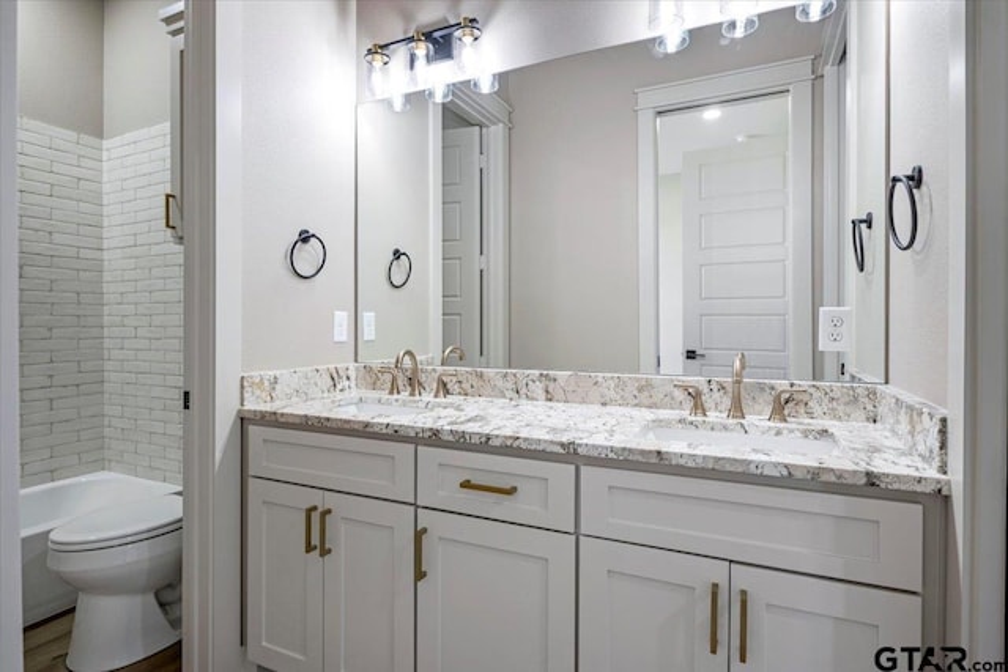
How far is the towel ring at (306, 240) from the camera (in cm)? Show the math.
Edge pixels: (307, 229), (307, 280)
True span ≈ 17.6 cm
Span in the image = 280 - 229 = 51 px
Focal length ≈ 540 px
Distance from the camera = focal length * true span / span in the image = 540 * 17.6 / 51 = 186.4 cm
